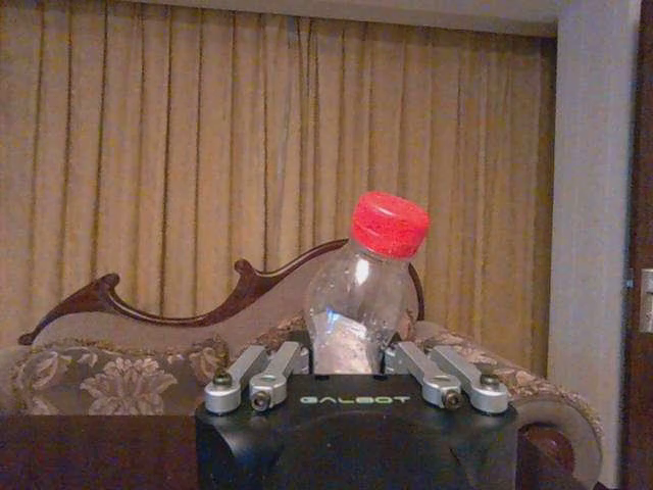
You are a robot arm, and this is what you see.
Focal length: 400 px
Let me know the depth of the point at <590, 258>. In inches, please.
69.2in
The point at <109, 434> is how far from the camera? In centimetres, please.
50.7cm
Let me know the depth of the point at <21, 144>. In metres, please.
2.136m
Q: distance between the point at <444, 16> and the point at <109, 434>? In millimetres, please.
2409mm
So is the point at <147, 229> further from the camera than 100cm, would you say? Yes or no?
yes
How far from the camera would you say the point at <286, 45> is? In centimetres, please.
227.4cm
